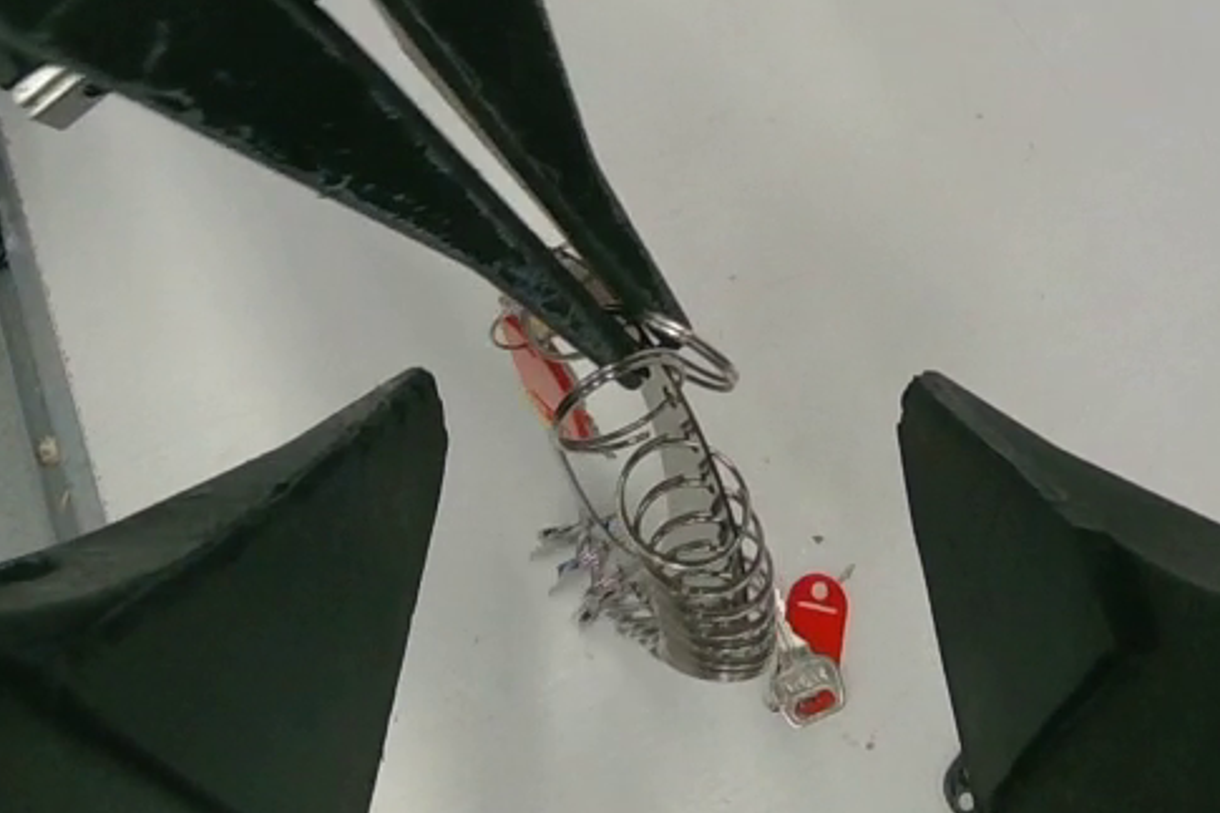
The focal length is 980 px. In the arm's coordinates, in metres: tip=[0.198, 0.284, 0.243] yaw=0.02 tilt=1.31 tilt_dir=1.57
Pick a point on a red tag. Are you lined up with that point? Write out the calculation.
Red tag: pixel (816, 602)
Where the gripper would land if it went straight down: (672, 398)
Gap right in the image ≈ 0.067 m
Gap up in the image ≈ -0.006 m
Image right, in the arm's axes = (cos(yaw), sin(yaw)) = (cos(0.02), sin(0.02)) = (1.000, 0.020)
Image up, in the arm's axes = (-sin(yaw), cos(yaw)) = (-0.020, 1.000)
Move = gap right × image right + gap up × image up = 0.067 × (1.000, 0.020) + (-0.006) × (-0.020, 1.000) = (0.067, -0.005) m
New position = tip + move = (0.198, 0.284) + (0.067, -0.005) = (0.265, 0.279) m
Distance to move = √(0.067² + (-0.005)²) = 0.067 m
Lined up (within 0.02 m)? 0.067 ≥ 0.02, so no
